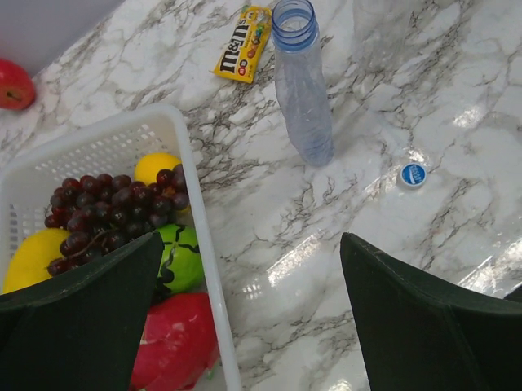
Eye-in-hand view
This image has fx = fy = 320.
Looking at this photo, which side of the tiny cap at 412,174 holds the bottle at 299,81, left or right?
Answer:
left
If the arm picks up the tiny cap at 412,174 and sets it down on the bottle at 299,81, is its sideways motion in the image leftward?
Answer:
yes
